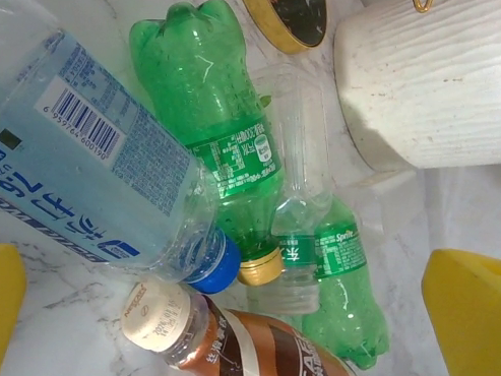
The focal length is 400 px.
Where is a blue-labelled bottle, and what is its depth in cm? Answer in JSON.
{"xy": [18, 115], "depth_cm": 11.6}
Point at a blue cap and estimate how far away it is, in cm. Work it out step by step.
Pixel: (224, 274)
Edges: (204, 293), (236, 245)
Size in the image = √((236 − 204)² + (293 − 245)²) = 58 px
Actual size ≈ 2.9 cm
Depth = focal length × actual size / size in the image = 400 × 2.9 / 58 = 20.0 cm
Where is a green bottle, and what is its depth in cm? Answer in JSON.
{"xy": [187, 54], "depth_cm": 19.8}
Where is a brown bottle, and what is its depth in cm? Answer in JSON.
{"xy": [235, 349], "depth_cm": 19.6}
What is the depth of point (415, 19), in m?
0.419
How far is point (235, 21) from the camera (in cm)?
21.3
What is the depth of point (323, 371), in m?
0.222
